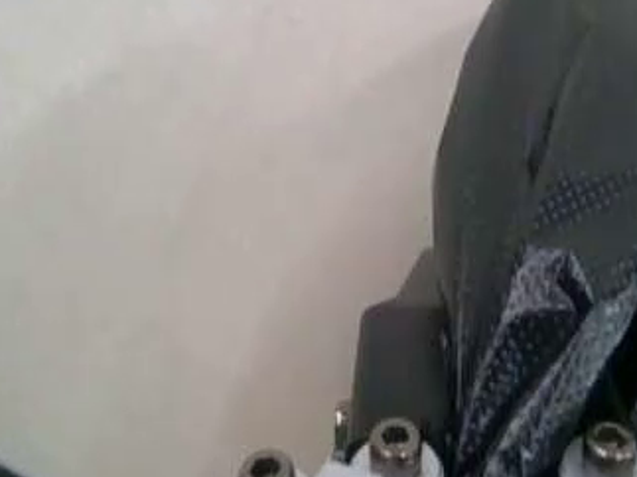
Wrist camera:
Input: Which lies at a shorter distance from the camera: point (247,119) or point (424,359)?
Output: Point (424,359)
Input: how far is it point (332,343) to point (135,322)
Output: 11.2 cm
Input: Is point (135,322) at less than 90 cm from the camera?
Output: Yes
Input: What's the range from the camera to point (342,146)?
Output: 31.7 cm
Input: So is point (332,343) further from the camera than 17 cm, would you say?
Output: Yes
